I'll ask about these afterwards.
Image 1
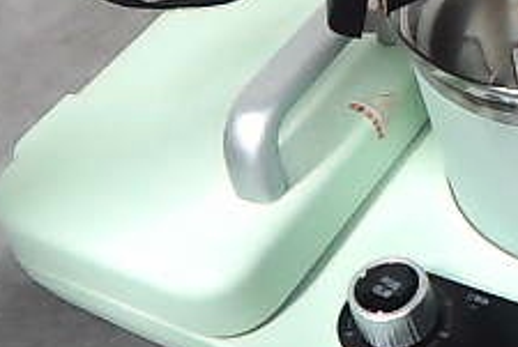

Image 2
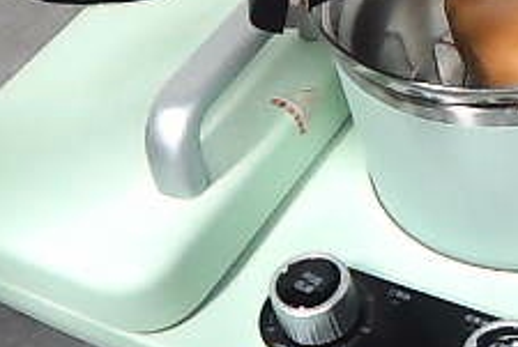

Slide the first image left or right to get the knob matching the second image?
Left.
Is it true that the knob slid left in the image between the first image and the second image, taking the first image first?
Yes.
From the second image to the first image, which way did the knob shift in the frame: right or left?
Right.
